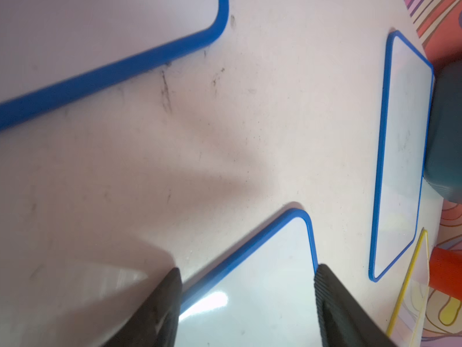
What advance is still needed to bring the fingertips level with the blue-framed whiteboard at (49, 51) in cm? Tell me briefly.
0.9 cm.
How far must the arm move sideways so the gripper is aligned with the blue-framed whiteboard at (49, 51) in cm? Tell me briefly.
6.2 cm to the left, approximately.
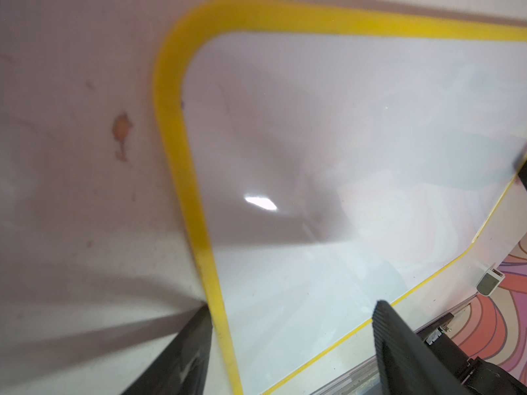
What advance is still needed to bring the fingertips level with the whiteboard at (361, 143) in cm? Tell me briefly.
1.9 cm.
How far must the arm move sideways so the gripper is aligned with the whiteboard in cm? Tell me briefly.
2.8 cm to the right, approximately.
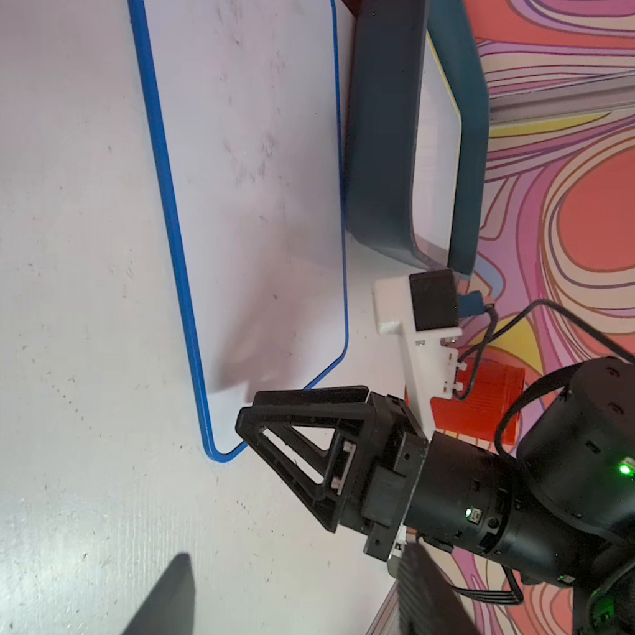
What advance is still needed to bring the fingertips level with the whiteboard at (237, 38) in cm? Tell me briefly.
24.5 cm.
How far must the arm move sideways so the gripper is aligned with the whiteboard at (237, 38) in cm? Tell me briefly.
2.8 cm to the left, approximately.
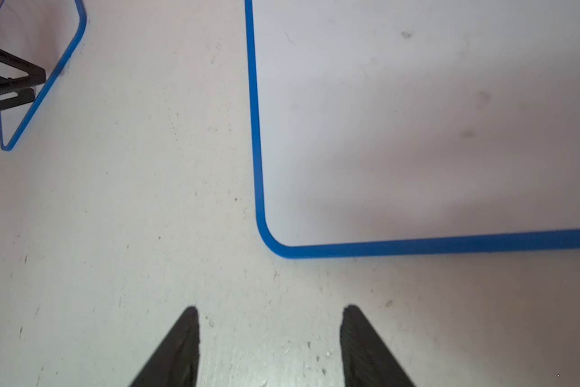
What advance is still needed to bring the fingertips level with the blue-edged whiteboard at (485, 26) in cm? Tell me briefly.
7.8 cm.
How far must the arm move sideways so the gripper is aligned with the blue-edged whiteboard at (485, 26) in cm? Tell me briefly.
9.0 cm to the right, approximately.
